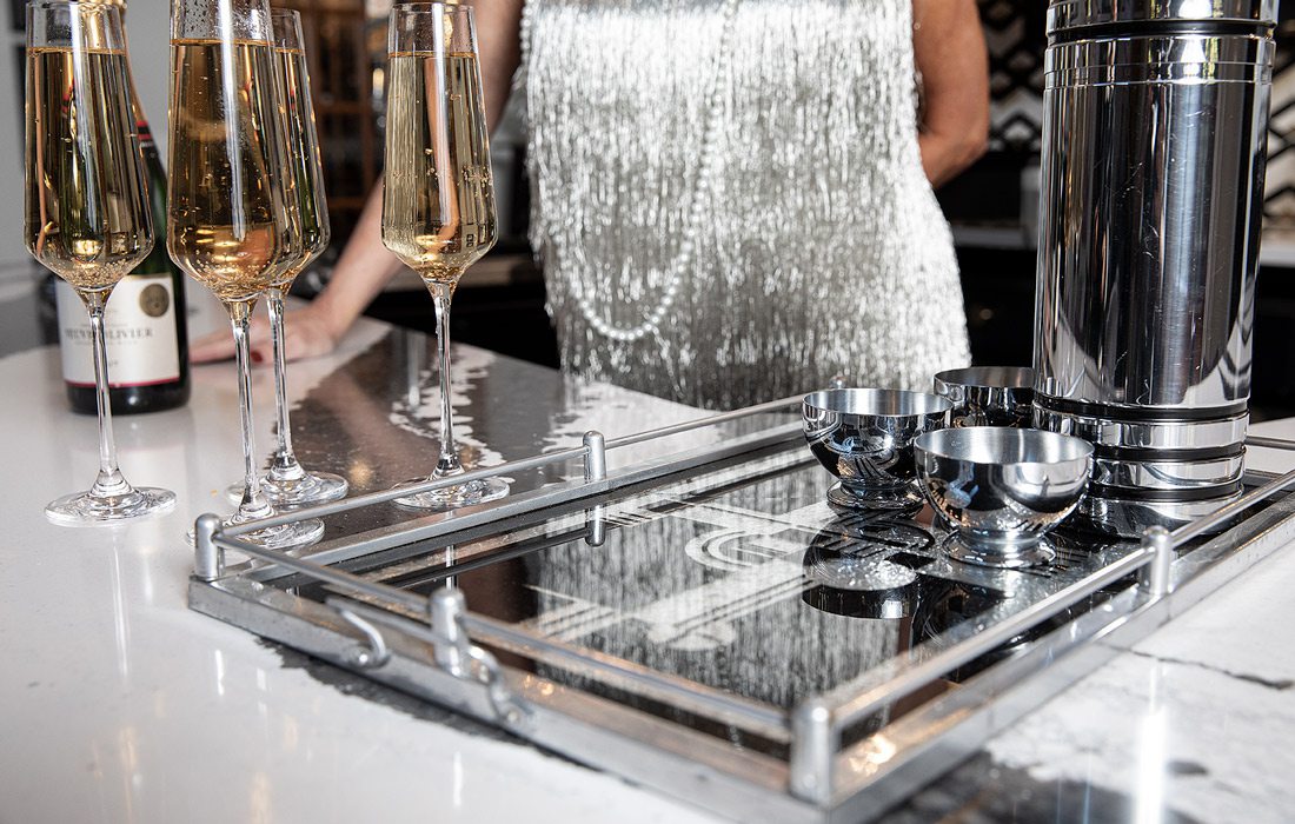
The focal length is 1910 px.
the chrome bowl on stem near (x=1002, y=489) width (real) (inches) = 2.6
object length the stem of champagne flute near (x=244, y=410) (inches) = 4.1
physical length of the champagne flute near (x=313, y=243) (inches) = 9.7
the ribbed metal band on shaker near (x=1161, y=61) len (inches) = 3.8
